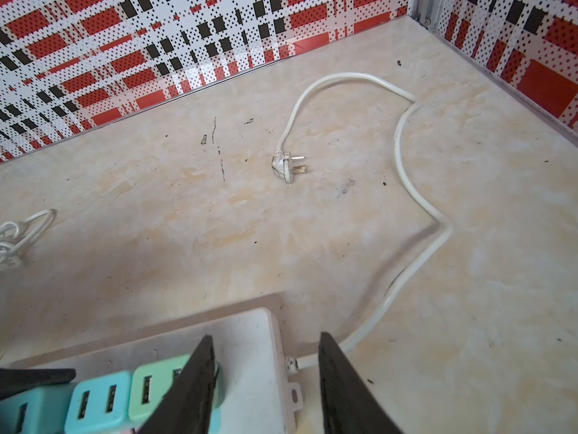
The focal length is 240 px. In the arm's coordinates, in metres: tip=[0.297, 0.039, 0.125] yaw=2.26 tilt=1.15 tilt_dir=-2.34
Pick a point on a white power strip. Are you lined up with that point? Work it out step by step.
White power strip: at (249, 337)
Where the gripper would land if lowered vertically: (301, 385)
Error right in the image ≈ -0.033 m
Error up in the image ≈ 0.026 m
Image right, in the arm's axes = (cos(yaw), sin(yaw)) = (cos(2.26), sin(2.26)) = (-0.636, 0.772)
Image up, in the arm's axes = (-sin(yaw), cos(yaw)) = (-0.772, -0.636)
Move = error right × image right + error up × image up = -0.033 × (-0.636, 0.772) + 0.026 × (-0.772, -0.636) = (0.001, -0.042) m
Target = tip + move = (0.297, 0.039) + (0.001, -0.042) = (0.298, -0.003) m
Length of the move = √(0.001² + (-0.042)²) = 0.042 m
Lined up (within 0.02 m)? 0.042 ≥ 0.02, so no
